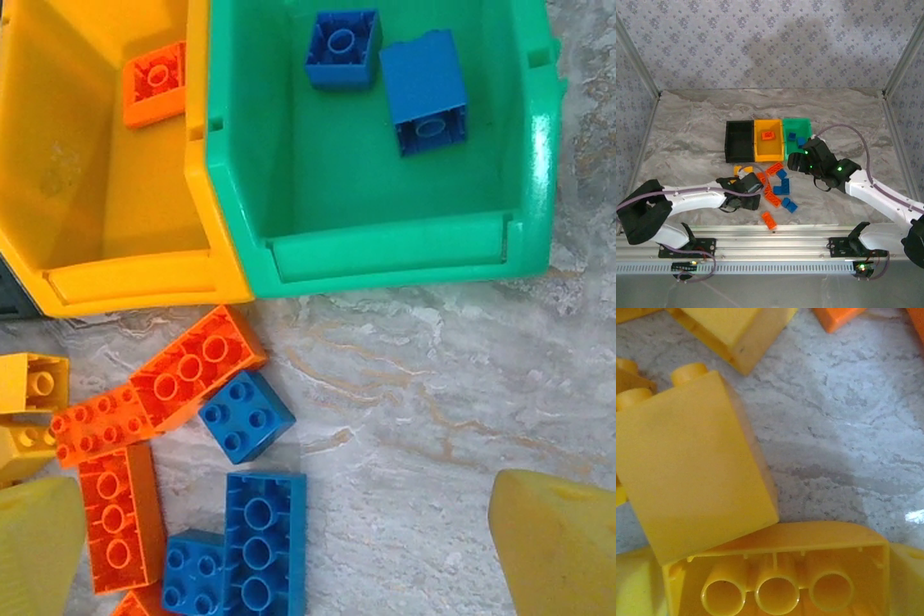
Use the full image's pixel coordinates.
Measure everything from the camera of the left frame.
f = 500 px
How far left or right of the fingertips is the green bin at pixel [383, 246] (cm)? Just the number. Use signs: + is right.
4.0
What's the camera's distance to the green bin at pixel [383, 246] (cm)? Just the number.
19.9
